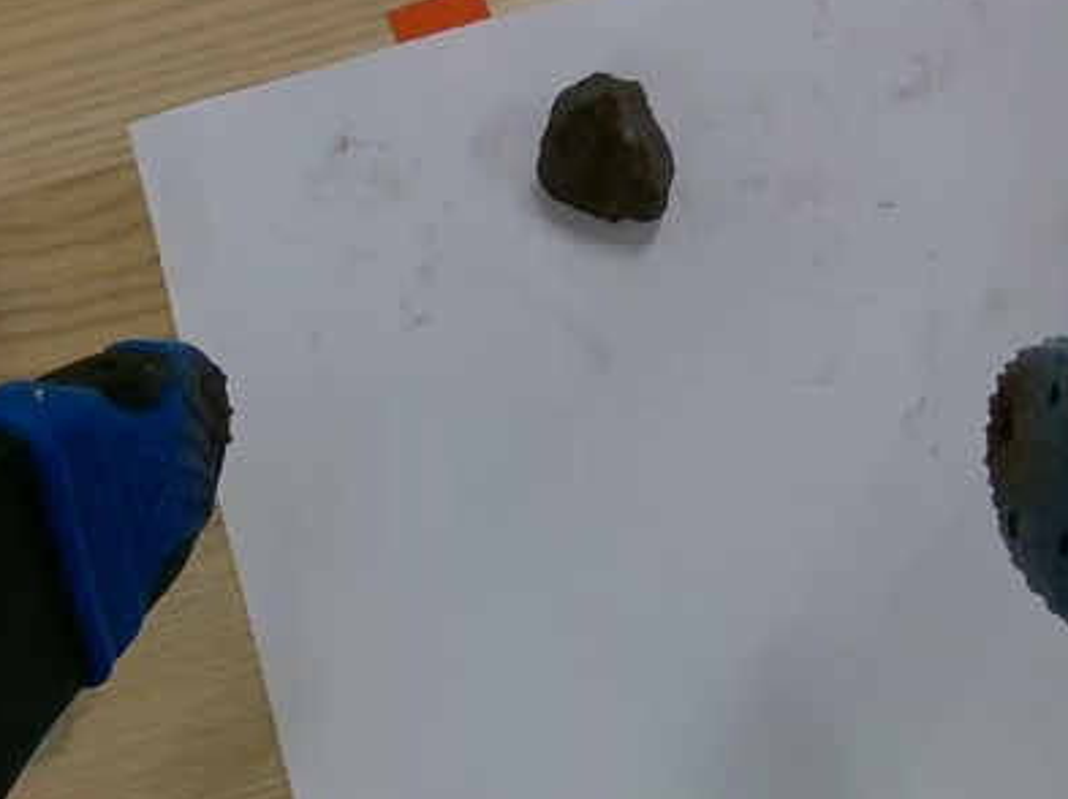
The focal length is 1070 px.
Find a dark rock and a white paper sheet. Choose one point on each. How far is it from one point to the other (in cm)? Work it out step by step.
Dark rock: at (607, 164), depth ~ 19.8 cm
White paper sheet: at (680, 702), depth ~ 20.7 cm
Offset in the image plane ~ 10.3 cm
Depth offset = 20.7 - 19.8 = 0.9 cm
Total distance = sqrt(offset in the image plane**2 + depth offset**2) = sqrt(10.3**2 + 0.9**2) = 10.3 cm
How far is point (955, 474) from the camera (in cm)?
20.8
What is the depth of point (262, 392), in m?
0.213
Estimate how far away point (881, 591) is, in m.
0.207
